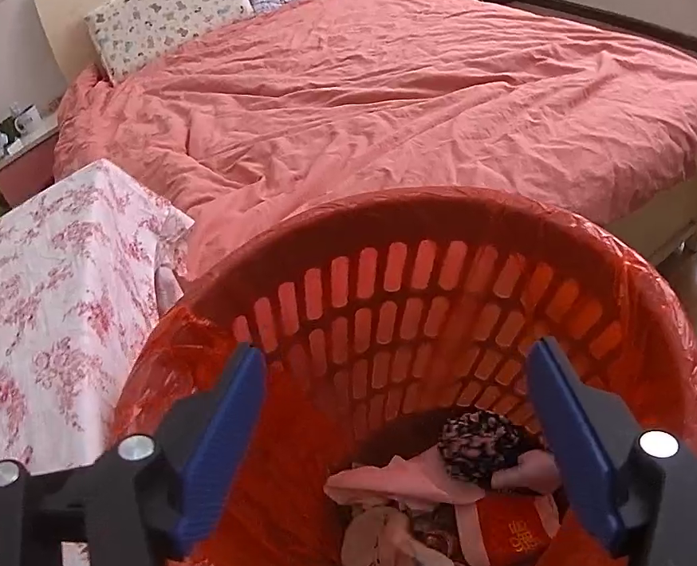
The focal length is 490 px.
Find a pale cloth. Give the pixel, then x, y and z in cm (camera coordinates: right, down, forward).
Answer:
[401,560], at (3.5, 21.3, 33.2)

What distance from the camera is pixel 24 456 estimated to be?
0.213 metres

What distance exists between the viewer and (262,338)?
1.040ft

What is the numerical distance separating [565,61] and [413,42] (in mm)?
441

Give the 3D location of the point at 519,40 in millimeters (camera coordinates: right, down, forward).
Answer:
(405, -580, 1023)

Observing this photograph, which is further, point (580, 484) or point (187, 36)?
point (187, 36)

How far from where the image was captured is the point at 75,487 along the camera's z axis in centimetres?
7.4

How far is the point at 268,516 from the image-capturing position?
0.294 metres

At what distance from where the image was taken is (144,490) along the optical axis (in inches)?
2.94

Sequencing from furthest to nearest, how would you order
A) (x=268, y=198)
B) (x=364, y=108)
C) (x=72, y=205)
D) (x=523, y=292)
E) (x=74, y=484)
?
(x=364, y=108) → (x=268, y=198) → (x=72, y=205) → (x=523, y=292) → (x=74, y=484)

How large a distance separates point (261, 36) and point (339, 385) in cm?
156.8

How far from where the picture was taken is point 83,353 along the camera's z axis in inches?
10.22

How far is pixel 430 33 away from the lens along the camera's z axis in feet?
3.919

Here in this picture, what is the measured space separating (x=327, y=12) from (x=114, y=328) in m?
1.633

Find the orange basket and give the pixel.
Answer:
[416,229]

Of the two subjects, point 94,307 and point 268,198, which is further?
point 268,198

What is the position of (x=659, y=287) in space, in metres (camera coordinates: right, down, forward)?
(0.140, 0.005, 0.191)

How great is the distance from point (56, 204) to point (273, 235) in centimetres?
27.8

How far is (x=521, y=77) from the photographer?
89.2 centimetres
